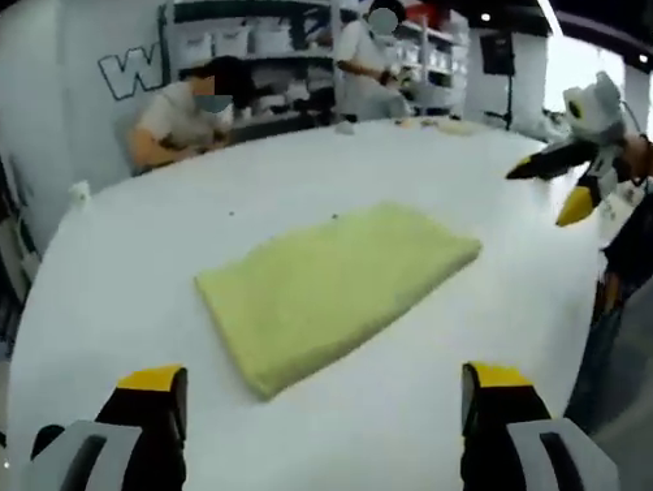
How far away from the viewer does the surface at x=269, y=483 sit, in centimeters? 14.5 cm from the camera.
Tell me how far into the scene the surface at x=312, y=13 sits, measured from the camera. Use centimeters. 184.4 cm or so.
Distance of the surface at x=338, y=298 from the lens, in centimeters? 31.2 cm or so.
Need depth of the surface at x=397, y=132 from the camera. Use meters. Maybe 1.331 m.
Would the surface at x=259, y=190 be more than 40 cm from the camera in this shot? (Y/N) Y
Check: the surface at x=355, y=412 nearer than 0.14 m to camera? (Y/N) N
